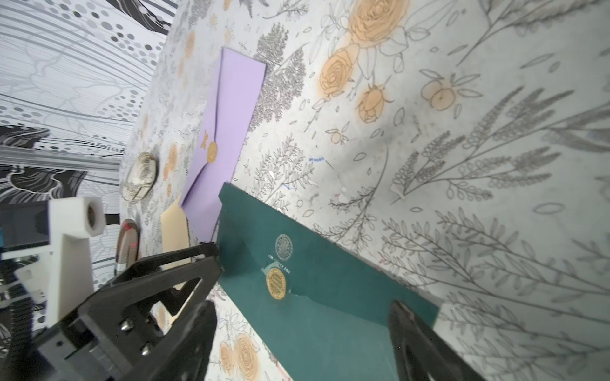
Input: What's the camera depth reading for the round gold seal at (276, 283) in cm? Answer in a sentence.
Output: The photo places the round gold seal at (276, 283) at a depth of 18.2 centimeters.
Input: Tell me how far into the scene the green envelope at (323, 313) sits, measured from the camera. Use cm. Answer in a sentence.
Output: Looking through the camera, the green envelope at (323, 313) is about 14.9 centimeters away.
Input: How far is point (143, 202) from where the picture was taken in cm? Answer in a sentence.
Output: Point (143, 202) is at a depth of 48.9 centimeters.
Input: I need the depth offset of point (296, 350) relative to point (551, 112), please. Use cm. Answer in a sentence.
Output: The additional distance from the camera to point (296, 350), beyond point (551, 112), is 8.0 centimeters.
